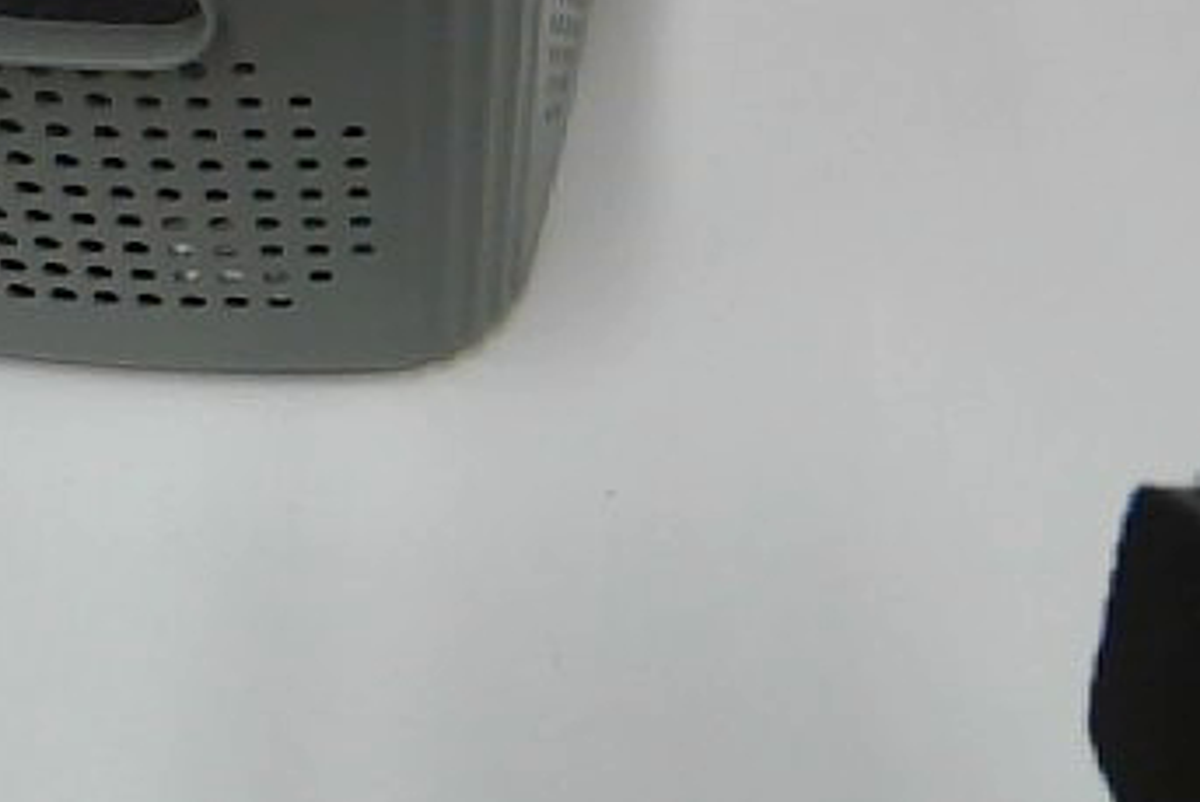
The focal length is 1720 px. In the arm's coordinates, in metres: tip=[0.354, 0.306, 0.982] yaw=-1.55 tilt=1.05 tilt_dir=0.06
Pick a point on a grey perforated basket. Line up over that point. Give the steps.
Grey perforated basket: pixel (117, 148)
Going straight down, the gripper lands: below the image
Offset right in the image ≈ -0.070 m
Offset up in the image ≈ 0.181 m
Image right, in the arm's axes = (cos(yaw), sin(yaw)) = (cos(-1.55), sin(-1.55)) = (0.021, -1.000)
Image up, in the arm's axes = (-sin(yaw), cos(yaw)) = (1.000, 0.021)
Move = offset right × image right + offset up × image up = -0.070 × (0.021, -1.000) + 0.181 × (1.000, 0.021) = (0.180, 0.074) m
Target = tip + move = (0.354, 0.306) + (0.180, 0.074) = (0.534, 0.380) m
Distance to move = √(0.180² + 0.074²) = 0.195 m
Lined up to begin with (within 0.02 m)? 0.195 ≥ 0.02, so no
